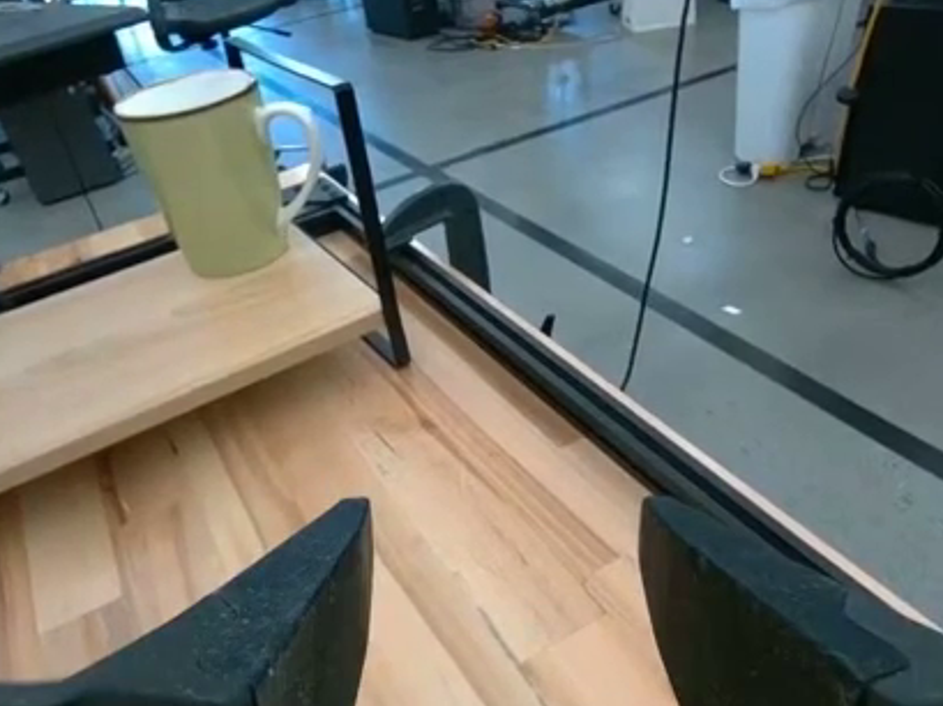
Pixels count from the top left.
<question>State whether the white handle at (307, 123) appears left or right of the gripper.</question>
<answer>left</answer>
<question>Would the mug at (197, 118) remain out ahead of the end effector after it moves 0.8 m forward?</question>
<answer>No.</answer>
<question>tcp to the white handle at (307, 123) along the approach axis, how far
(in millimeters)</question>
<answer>351</answer>
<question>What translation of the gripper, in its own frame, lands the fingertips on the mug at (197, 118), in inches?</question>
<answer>6.3 left, 2.1 up, 15.1 forward</answer>
